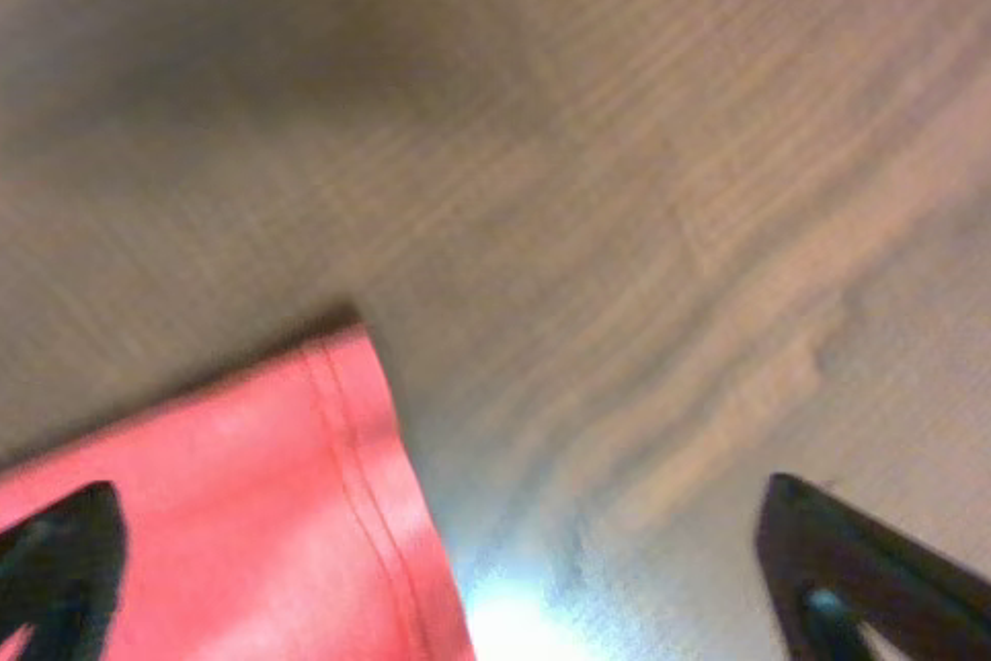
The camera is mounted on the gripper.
**Question:** Does the red cloth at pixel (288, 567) appear on the left or right relative to the tool tip?
**Answer:** Left.

**Question:** For the red cloth, give the up-or-down offset from the gripper's boresight in the wrist image. No need to be exact. Write numbers in words.
**Answer:** Eight centimetres down.

**Question:** Estimate how much forward motion is left before the fingertips draw level with the red cloth. No need to be exact. Write numbers in words.
**Answer:** Seven centimetres.

